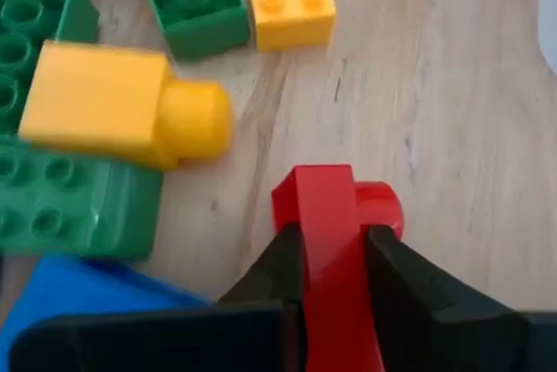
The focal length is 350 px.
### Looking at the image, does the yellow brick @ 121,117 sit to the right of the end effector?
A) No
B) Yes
A)

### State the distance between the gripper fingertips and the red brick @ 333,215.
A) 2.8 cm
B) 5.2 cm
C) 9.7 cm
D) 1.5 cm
D)

